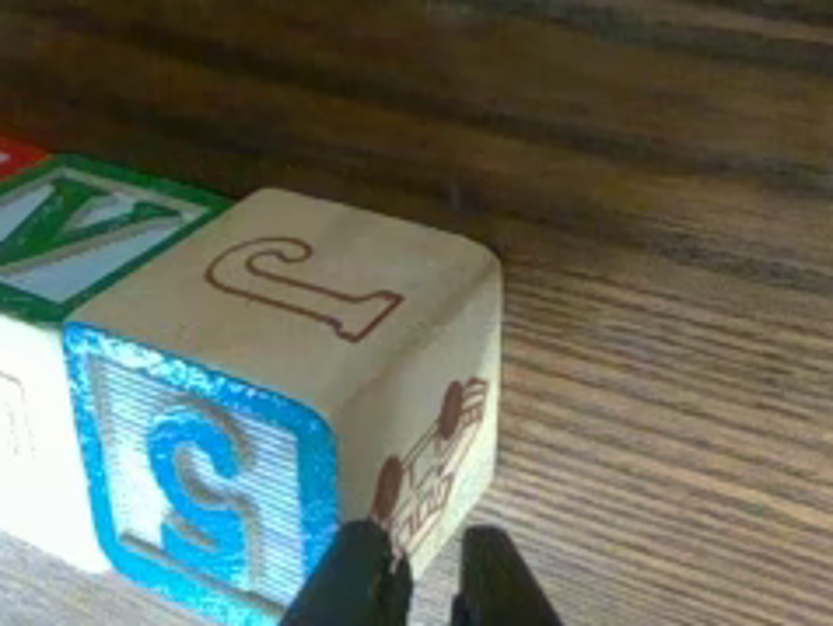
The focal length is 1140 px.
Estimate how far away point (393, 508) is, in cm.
10.1
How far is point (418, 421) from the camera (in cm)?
10.1
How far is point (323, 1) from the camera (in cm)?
11.2
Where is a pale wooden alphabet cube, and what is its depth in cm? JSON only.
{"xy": [281, 358], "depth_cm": 9.5}
